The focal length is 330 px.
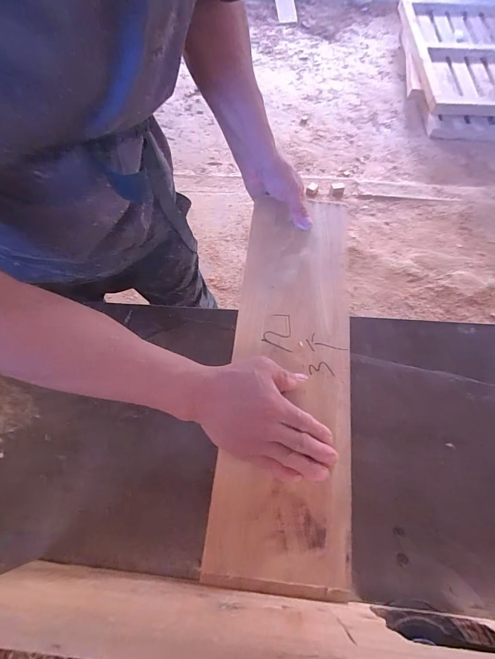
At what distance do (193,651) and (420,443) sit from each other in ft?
1.067

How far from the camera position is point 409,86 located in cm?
198.0

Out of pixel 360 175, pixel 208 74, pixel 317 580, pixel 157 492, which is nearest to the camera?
pixel 317 580

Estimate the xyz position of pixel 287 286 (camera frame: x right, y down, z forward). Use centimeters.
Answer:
(5.8, -6.2, 46.5)

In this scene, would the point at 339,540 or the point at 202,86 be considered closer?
the point at 339,540

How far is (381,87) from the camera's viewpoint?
2128 millimetres

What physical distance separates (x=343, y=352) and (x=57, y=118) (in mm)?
378

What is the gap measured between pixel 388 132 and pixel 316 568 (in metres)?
2.286

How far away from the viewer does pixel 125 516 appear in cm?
36.3

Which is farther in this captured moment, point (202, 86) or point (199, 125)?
point (199, 125)

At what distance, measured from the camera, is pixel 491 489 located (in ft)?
1.294

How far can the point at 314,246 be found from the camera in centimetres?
49.9

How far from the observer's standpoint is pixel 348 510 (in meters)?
0.357

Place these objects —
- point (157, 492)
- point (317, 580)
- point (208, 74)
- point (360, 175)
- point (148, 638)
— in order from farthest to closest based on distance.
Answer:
point (360, 175)
point (208, 74)
point (157, 492)
point (317, 580)
point (148, 638)

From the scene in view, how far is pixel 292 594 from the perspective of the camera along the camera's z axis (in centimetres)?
32.5

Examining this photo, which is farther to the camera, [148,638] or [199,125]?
[199,125]

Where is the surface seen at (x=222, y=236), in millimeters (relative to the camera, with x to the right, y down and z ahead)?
(-117, -435, 1529)

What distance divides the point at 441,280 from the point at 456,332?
114.3cm

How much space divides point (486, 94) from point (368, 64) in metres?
0.764

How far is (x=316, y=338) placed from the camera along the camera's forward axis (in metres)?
0.438

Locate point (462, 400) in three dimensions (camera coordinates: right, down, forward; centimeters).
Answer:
(28.5, 9.4, 43.2)

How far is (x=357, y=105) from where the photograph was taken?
6.626ft

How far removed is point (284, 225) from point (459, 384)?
33.8 centimetres
